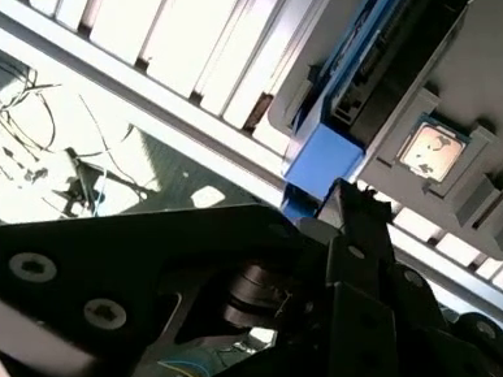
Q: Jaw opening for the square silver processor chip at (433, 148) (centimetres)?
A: 3.2
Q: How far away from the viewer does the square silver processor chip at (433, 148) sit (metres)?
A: 0.330
